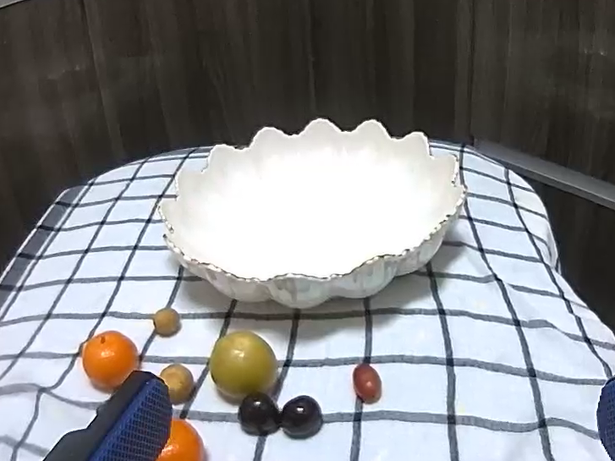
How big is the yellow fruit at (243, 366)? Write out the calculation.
True size: about 4.4 cm
Opposite edges: (234, 331), (250, 393)
Apparent size = sqrt((250 - 234)^2 + (393 - 331)^2) = 64 px
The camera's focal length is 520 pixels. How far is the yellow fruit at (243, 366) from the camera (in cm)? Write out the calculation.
Depth = focal length * true size / apparent size = 520 * 4.4 / 64 = 35.8 cm
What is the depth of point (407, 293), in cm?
44.6
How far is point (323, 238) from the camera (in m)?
0.516
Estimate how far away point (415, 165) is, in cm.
55.0
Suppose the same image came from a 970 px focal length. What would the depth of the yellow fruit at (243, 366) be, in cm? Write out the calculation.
Depth = focal length * true size / apparent size = 970 * 4.4 / 64 = 66.7 cm
